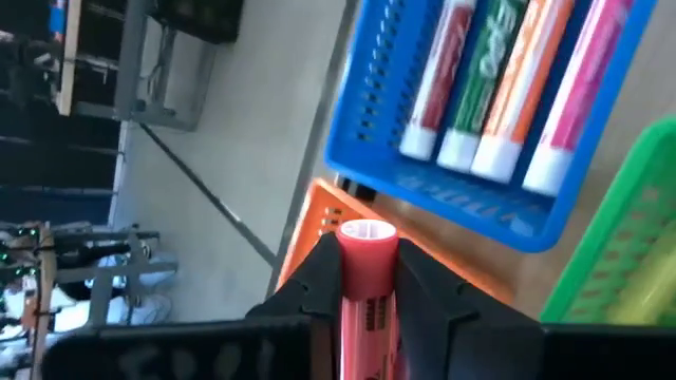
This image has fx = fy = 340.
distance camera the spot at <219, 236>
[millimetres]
About 2206 mm
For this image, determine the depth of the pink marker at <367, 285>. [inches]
About 3.7 in
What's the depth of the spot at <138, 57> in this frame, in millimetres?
About 2097 mm
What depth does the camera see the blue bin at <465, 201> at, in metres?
About 0.140 m
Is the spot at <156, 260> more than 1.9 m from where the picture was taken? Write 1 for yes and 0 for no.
1
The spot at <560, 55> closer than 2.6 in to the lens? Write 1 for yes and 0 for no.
0
